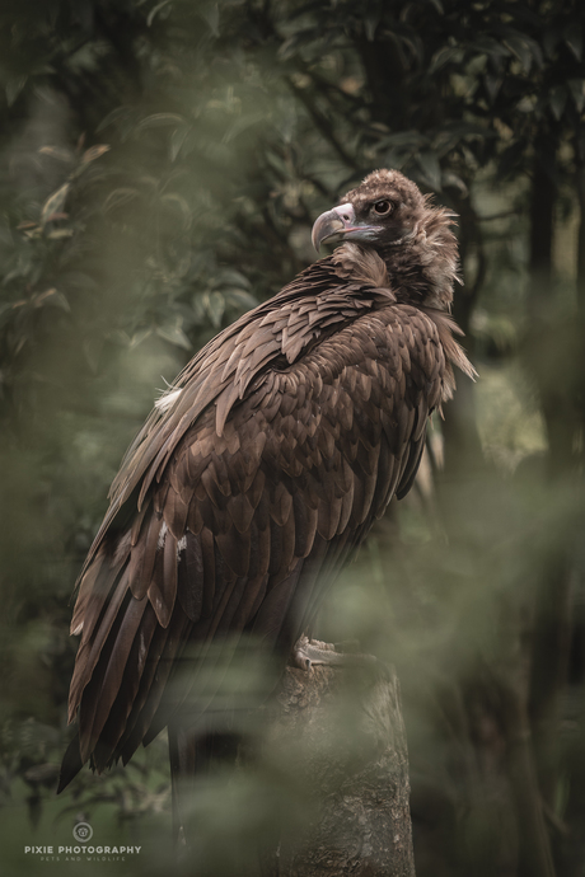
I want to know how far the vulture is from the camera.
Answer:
1.4 m
